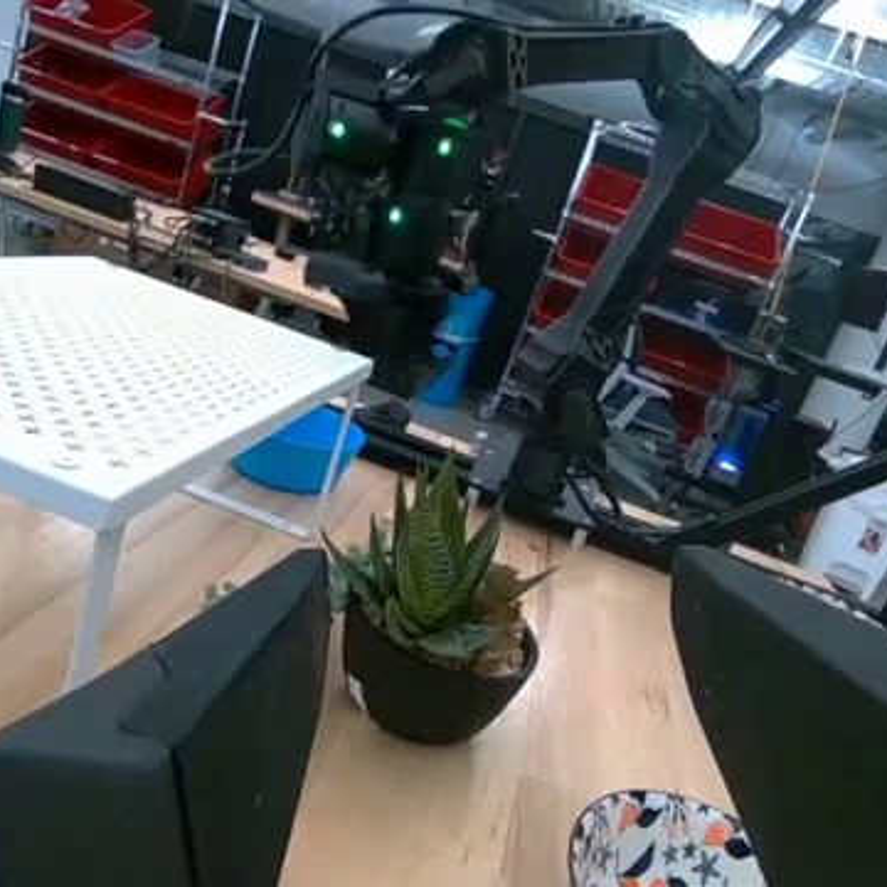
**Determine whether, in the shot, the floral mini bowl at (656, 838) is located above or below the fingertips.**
Below.

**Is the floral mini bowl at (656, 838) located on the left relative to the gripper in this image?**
Nope.

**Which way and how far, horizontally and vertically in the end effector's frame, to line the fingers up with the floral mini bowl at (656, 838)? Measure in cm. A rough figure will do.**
Right: 8 centimeters; down: 20 centimeters.

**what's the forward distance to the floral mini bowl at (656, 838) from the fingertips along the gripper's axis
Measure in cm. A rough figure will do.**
Around 15 centimeters.

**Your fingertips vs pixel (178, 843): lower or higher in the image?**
Higher.

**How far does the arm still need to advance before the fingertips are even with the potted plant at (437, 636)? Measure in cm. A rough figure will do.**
Around 21 centimeters.

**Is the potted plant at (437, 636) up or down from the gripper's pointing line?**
Down.

